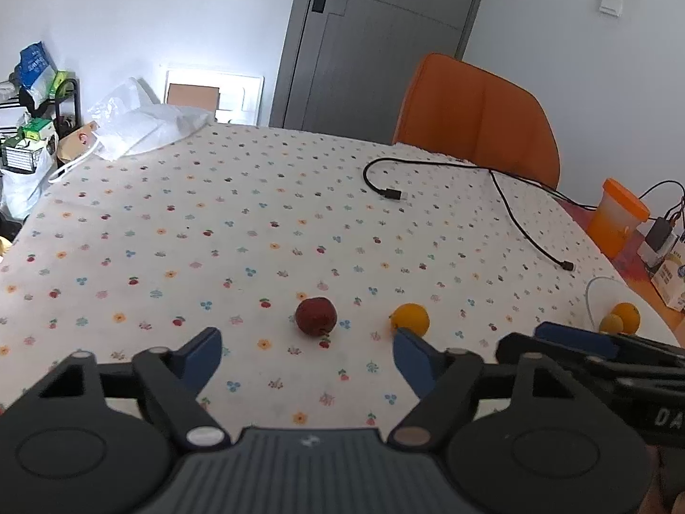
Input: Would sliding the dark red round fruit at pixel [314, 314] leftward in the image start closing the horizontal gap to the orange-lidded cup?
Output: no
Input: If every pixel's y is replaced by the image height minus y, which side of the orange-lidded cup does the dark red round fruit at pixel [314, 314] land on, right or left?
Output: left
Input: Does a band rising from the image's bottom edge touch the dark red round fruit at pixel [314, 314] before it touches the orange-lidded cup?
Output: yes
